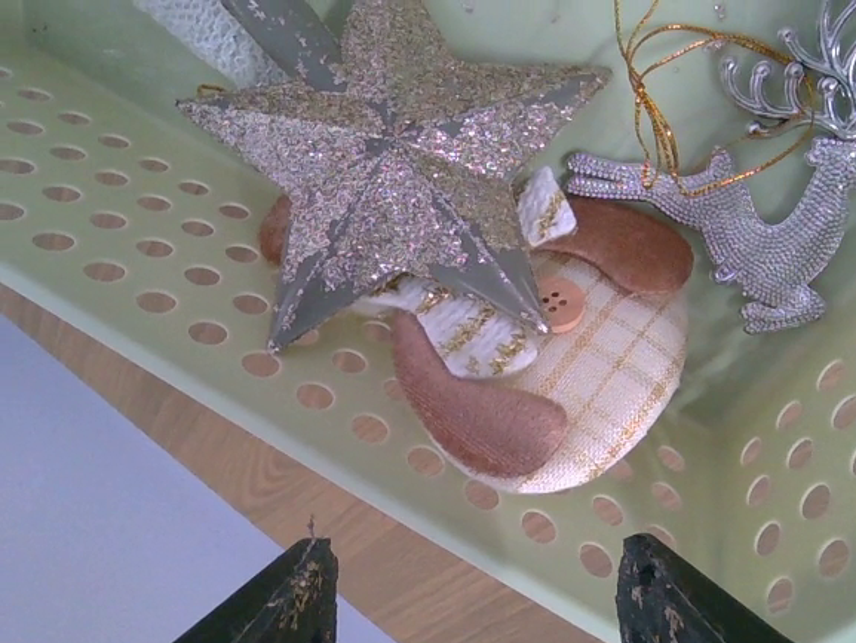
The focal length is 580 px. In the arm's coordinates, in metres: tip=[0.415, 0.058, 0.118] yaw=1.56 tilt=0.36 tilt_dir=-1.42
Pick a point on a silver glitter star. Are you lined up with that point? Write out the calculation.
Silver glitter star: pixel (396, 141)
Spot straight below the gripper: (530, 453)
Error right in the image: about -0.042 m
Error up in the image: about 0.057 m
Image right, in the arm's axes = (cos(yaw), sin(yaw)) = (cos(1.56), sin(1.56)) = (0.011, 1.000)
Image up, in the arm's axes = (-sin(yaw), cos(yaw)) = (-1.000, 0.011)
Move = error right * image right + error up * image up = -0.042 * (0.011, 1.000) + 0.057 * (-1.000, 0.011) = (-0.057, -0.041) m
Target = tip + move = (0.415, 0.058) + (-0.057, -0.041) = (0.358, 0.017) m
Distance to move = sqrt((-0.057)^2 + (-0.041)^2) = 0.070 m
Lined up (within 0.02 m)? 0.070 >= 0.02, so no
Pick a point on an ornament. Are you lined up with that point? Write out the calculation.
Ornament: pixel (773, 260)
Spot straight below the gripper: (530, 453)
Error right in the image: about 0.047 m
Error up in the image: about 0.026 m
Image right, in the arm's axes = (cos(yaw), sin(yaw)) = (cos(1.56), sin(1.56)) = (0.011, 1.000)
Image up, in the arm's axes = (-sin(yaw), cos(yaw)) = (-1.000, 0.011)
Move = error right * image right + error up * image up = 0.047 * (0.011, 1.000) + 0.026 * (-1.000, 0.011) = (-0.025, 0.047) m
Target = tip + move = (0.415, 0.058) + (-0.025, 0.047) = (0.390, 0.105) m
Distance to move = sqrt((-0.025)^2 + 0.047^2) = 0.053 m
Lined up (within 0.02 m)? 0.053 >= 0.02, so no
